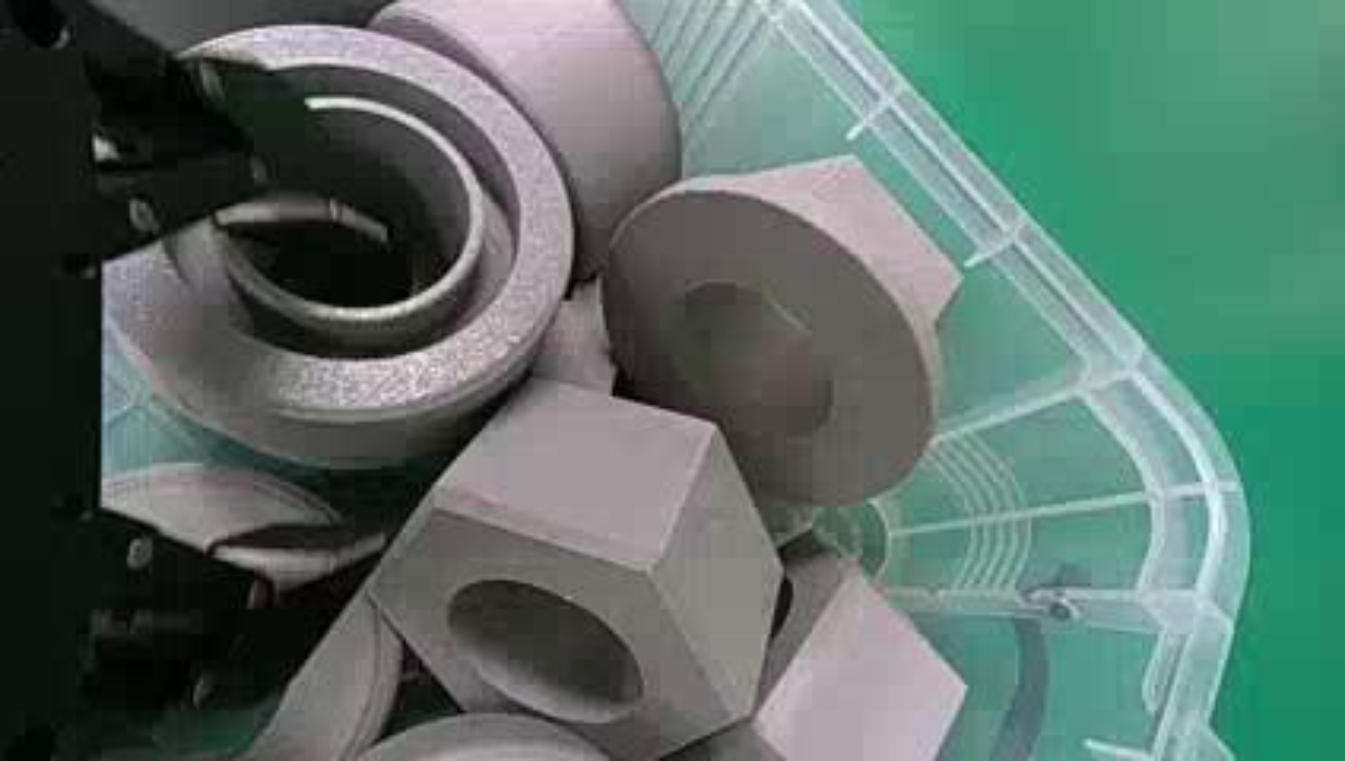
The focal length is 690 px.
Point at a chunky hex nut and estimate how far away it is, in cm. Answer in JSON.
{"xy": [575, 578], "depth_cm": 14.1}
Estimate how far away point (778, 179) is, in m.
0.158
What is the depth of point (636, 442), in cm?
15.9
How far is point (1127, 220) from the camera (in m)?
0.453
